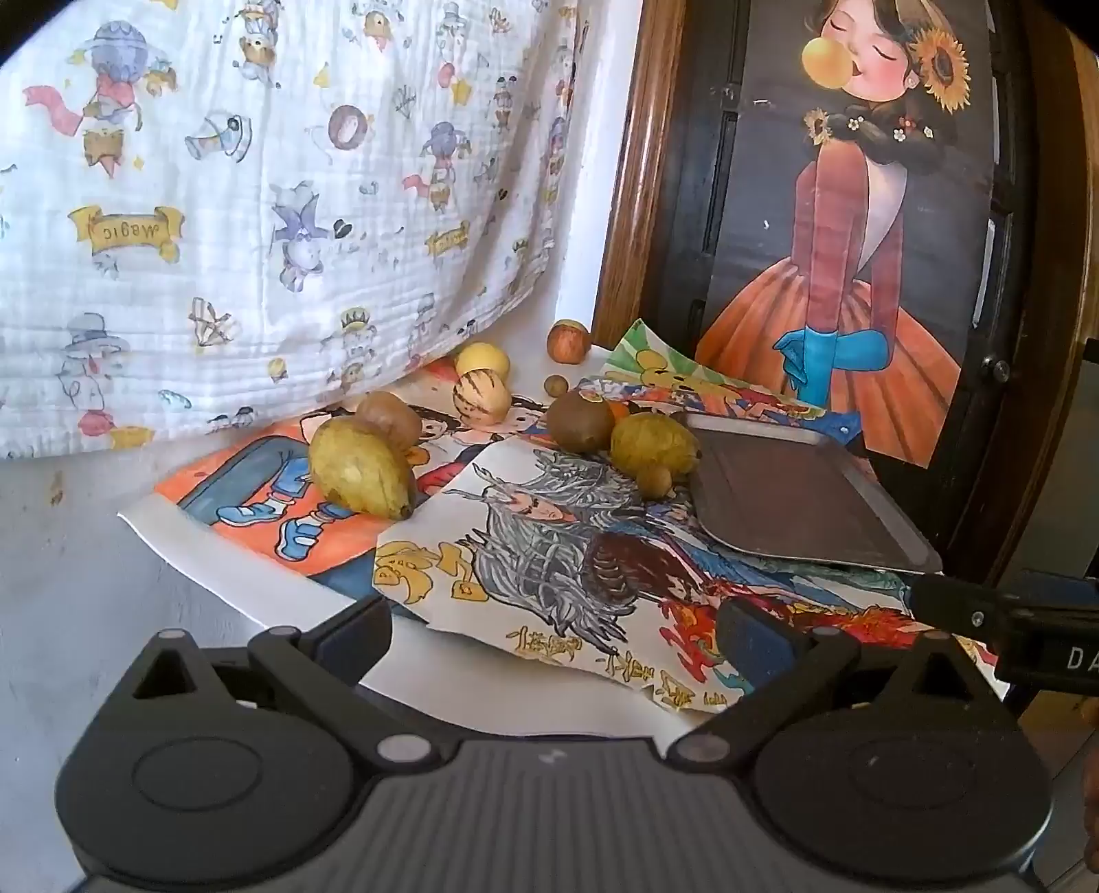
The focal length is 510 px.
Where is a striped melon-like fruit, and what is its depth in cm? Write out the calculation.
Location: (481, 397)
Opposite edges: (468, 371), (494, 424)
Apparent span = sqrt((494 - 468)^2 + (424 - 371)^2) = 59 px
Real span ≈ 5.2 cm
Depth = focal length * real span / apparent span = 510 * 5.2 / 59 = 44.9 cm
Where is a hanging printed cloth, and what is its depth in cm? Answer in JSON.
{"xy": [240, 207], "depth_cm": 22.7}
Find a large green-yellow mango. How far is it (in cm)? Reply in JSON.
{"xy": [361, 473], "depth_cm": 26.3}
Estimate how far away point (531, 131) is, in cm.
53.3
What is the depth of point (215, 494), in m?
0.26
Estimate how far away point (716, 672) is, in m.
0.21
